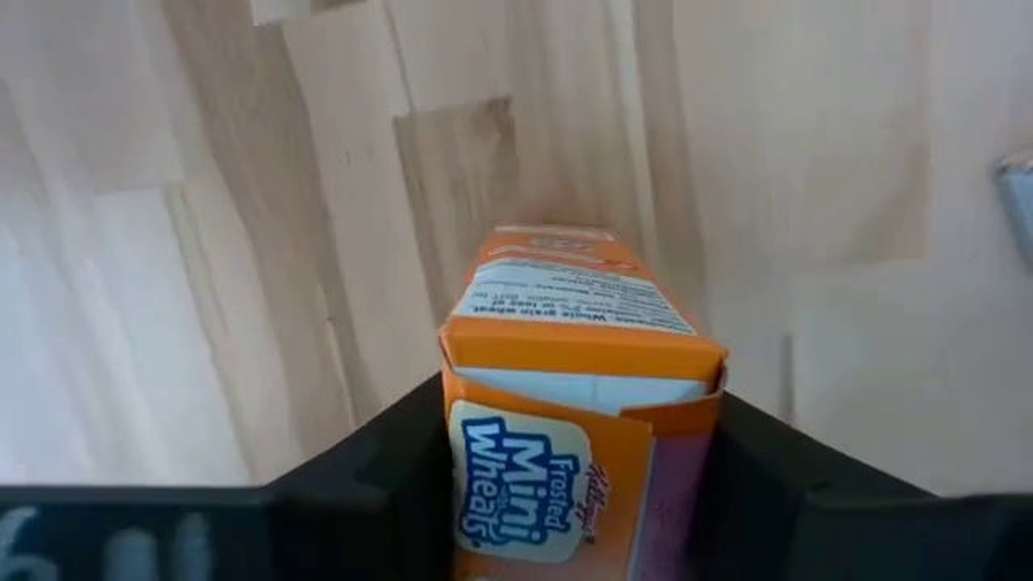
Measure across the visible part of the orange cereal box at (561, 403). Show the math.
Actual size ≈ 3.8 cm
Edges: (444, 403), (719, 403)
Size in pixels = 719 - 444 = 275 px
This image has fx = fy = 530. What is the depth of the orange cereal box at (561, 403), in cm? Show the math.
Depth = focal length × actual size / size in pixels = 530 × 3.8 / 275 = 7.3 cm
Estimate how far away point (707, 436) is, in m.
0.075
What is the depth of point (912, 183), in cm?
17.3
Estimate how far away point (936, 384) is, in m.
0.188
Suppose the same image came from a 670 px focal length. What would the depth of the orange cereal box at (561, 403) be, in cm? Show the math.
Depth = focal length × actual size / size in pixels = 670 × 3.8 / 275 = 9.3 cm
